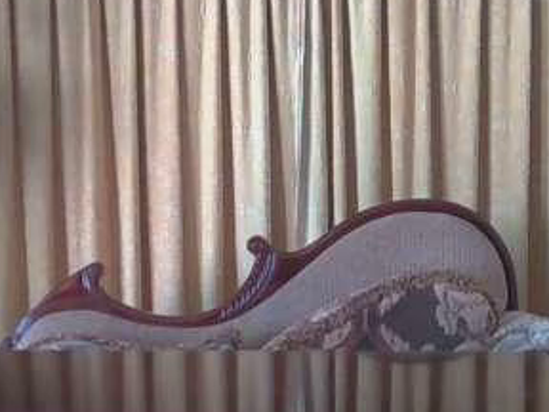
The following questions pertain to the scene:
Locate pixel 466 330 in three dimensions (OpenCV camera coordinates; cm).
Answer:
(53.2, 35.5, 215.7)

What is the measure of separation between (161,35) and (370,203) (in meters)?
1.066

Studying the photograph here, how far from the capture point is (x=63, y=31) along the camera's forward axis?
9.990 feet

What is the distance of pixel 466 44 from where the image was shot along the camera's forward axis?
303.1 cm

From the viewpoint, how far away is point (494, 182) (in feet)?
9.971

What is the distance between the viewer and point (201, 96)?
3018 millimetres

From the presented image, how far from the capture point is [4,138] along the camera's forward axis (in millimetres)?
3043

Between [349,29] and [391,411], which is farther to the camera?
[349,29]

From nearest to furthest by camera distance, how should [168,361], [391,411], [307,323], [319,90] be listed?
[391,411], [168,361], [307,323], [319,90]

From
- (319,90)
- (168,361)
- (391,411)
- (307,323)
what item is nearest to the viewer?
(391,411)

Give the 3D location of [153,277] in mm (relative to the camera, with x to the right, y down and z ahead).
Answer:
(-498, 294, 3028)

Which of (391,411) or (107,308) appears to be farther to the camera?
(107,308)

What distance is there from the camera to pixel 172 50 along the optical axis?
9.910 ft

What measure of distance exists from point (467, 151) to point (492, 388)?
2097 millimetres

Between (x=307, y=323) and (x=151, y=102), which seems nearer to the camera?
(x=307, y=323)

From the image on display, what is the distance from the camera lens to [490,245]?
8.062ft

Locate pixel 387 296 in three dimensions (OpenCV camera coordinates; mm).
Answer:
(323, 266, 2211)

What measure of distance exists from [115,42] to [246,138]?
0.662 meters

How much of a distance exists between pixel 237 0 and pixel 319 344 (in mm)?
1494

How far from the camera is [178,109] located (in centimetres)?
302.8

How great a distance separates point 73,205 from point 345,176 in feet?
3.653

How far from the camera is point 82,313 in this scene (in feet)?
8.027

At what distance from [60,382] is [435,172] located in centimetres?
223.5
